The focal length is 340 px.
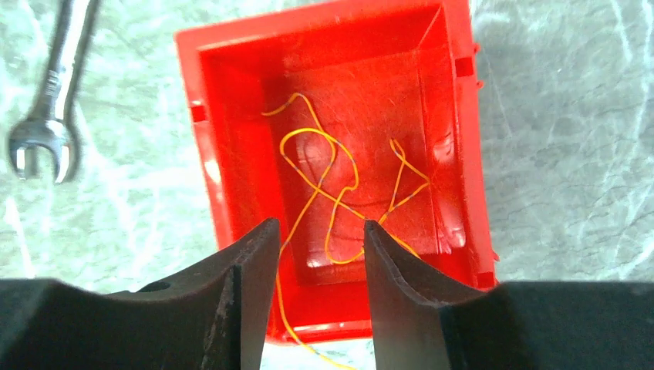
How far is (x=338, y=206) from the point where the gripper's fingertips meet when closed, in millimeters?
74

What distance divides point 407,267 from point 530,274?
173mm

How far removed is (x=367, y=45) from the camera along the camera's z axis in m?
0.172

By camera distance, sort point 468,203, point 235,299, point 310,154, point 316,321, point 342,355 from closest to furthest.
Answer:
point 235,299
point 468,203
point 316,321
point 310,154
point 342,355

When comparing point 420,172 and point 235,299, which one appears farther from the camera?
point 420,172

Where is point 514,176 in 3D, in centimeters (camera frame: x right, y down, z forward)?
(11.4, -0.4, 20.9)

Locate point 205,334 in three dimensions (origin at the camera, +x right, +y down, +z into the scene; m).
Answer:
(-0.025, 0.030, 0.065)

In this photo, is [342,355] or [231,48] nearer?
[231,48]

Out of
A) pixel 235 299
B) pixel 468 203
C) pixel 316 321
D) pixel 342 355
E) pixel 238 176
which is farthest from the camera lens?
pixel 342 355

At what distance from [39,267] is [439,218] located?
1.000 ft

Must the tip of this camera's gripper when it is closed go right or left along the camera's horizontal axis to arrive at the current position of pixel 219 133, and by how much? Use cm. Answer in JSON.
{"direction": "left", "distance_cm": 4.5}

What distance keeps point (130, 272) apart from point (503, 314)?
0.282m

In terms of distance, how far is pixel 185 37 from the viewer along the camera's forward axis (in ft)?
0.454

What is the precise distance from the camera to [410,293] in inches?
2.67

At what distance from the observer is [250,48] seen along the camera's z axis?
0.475 feet

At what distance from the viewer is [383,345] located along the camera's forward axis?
0.291 feet

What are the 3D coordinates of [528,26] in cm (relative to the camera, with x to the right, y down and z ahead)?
(11.5, -9.2, 19.5)

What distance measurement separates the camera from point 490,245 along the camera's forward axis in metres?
0.139

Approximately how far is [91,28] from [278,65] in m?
0.146

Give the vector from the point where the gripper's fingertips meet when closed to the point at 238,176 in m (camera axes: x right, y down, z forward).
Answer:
(-0.040, -0.022, 0.014)

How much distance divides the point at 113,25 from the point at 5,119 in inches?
4.40

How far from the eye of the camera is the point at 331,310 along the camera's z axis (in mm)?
203

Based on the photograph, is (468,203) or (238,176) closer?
(468,203)

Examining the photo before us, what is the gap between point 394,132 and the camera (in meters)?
0.211

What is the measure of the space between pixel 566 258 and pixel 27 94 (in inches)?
15.24

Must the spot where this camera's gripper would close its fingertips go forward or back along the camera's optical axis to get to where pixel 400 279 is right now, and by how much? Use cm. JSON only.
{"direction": "back", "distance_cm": 7.0}

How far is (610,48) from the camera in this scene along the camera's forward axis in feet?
0.629
